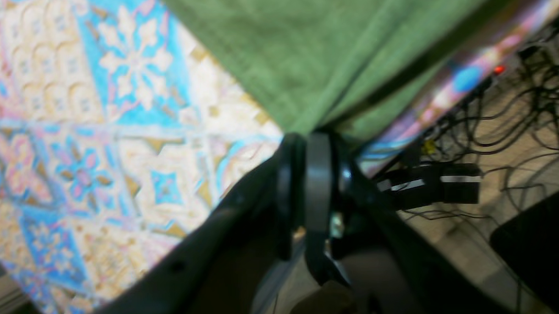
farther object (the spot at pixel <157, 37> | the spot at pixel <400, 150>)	the spot at pixel <157, 37>
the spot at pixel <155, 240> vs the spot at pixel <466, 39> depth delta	13.7 cm
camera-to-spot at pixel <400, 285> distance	5.9 cm
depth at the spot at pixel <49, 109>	26.6 cm
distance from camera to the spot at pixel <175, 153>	21.7 cm
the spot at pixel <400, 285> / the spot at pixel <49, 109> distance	30.3 cm
